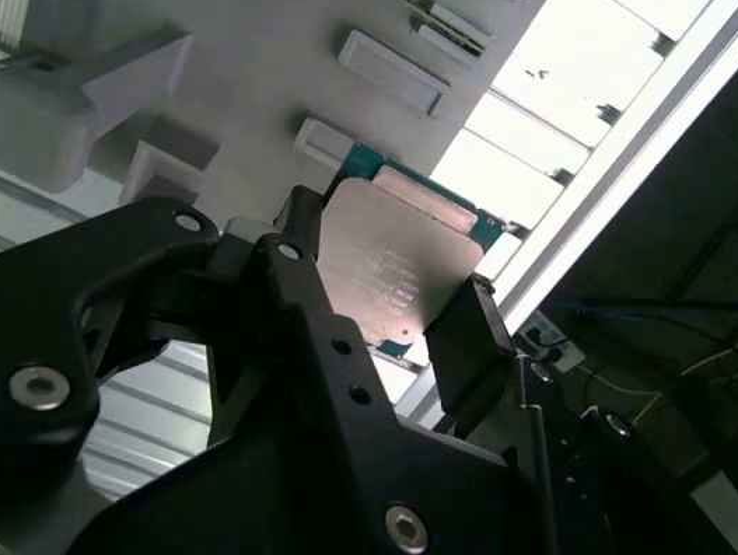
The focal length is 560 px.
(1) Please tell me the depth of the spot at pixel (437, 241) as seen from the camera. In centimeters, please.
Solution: 14.2 cm.
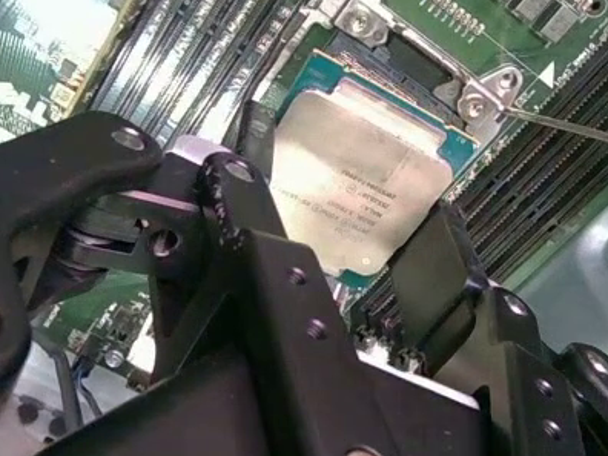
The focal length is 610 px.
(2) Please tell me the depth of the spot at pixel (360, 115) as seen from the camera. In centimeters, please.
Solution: 13.4 cm.
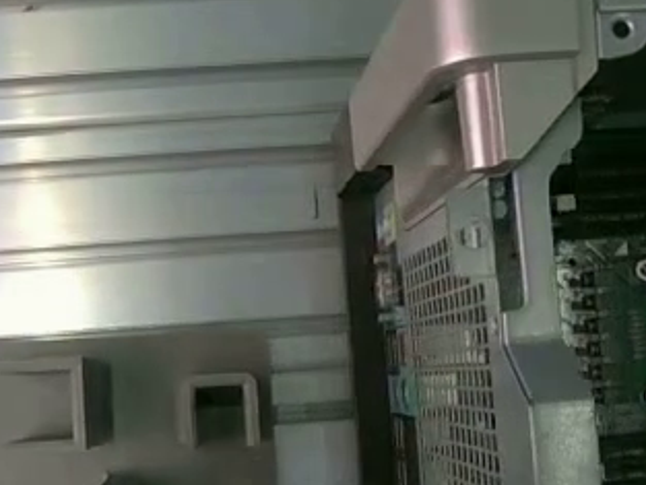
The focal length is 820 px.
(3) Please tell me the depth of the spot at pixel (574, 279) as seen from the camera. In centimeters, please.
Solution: 37.5 cm.
